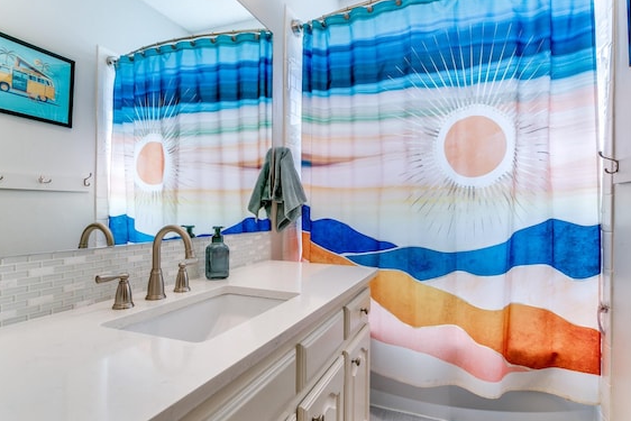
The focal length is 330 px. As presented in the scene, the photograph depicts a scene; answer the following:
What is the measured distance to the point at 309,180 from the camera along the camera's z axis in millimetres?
1832

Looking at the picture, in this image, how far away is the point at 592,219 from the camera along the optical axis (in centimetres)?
133

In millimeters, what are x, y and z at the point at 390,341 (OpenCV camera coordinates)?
(389, 680, 1664)

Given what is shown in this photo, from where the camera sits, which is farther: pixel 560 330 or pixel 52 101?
pixel 560 330

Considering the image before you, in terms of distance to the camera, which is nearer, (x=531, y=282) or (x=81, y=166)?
(x=81, y=166)

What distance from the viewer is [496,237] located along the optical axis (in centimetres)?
148

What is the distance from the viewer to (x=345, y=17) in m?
1.74

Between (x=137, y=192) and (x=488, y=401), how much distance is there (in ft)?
6.07

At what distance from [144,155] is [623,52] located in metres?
1.77

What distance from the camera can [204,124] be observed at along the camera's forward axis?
135 centimetres

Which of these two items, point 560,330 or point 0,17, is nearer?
point 0,17

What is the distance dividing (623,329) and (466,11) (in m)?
1.51

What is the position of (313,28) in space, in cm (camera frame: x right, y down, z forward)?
(-1, -101, 182)

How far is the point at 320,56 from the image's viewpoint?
180 cm

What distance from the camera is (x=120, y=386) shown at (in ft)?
1.62

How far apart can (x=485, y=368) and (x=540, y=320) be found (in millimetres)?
334

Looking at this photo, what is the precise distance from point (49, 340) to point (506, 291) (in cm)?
162

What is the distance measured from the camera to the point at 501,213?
57.8 inches

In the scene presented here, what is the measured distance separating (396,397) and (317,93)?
173 cm

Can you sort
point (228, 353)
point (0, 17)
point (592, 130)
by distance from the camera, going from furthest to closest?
point (592, 130) → point (0, 17) → point (228, 353)

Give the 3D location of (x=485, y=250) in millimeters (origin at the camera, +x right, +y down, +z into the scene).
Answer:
(803, 190, 1494)

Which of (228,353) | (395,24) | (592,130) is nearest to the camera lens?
(228,353)

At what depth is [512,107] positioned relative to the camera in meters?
1.43
